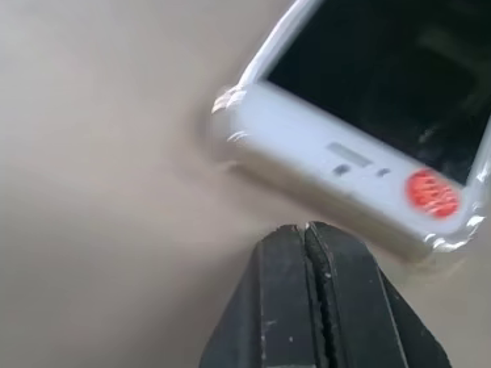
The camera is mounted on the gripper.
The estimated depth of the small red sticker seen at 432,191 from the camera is 11cm.
